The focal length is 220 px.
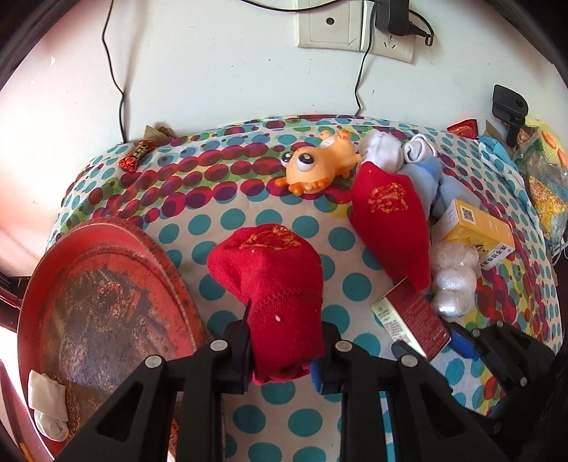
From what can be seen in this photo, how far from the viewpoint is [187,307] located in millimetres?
125

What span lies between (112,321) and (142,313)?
0.135 ft

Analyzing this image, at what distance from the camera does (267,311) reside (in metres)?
0.082

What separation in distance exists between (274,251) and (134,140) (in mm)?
349

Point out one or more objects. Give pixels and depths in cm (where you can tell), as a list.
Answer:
- round red tray (96, 302): 16.3 cm
- red sock (273, 277): 8.9 cm
- orange toy (316, 167): 17.5 cm
- pale sock (48, 408)

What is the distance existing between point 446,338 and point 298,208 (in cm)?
17.0

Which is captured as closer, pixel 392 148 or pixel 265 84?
pixel 392 148

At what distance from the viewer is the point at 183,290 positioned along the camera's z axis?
13.1 cm

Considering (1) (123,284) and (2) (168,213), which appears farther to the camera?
(2) (168,213)

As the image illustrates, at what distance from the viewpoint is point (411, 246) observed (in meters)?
0.127

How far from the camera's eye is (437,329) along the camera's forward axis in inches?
4.50

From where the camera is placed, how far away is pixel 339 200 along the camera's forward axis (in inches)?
8.09

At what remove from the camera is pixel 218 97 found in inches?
9.69

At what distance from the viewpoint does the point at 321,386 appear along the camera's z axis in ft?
0.211

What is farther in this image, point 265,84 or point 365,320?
point 265,84

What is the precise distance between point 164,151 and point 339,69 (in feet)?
0.900

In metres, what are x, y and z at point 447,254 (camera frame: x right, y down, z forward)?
(0.136, 0.007, 0.139)

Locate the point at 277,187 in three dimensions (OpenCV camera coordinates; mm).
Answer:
(-3, -59, 217)
